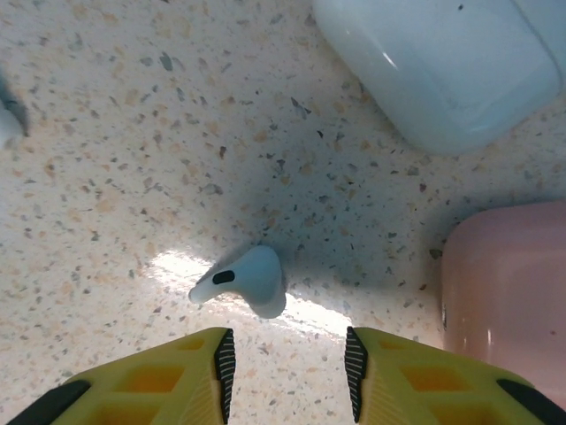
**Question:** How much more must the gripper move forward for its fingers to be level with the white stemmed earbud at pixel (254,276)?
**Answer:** ~13 mm

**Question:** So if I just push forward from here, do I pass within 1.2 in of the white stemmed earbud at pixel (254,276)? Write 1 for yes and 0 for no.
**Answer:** 1

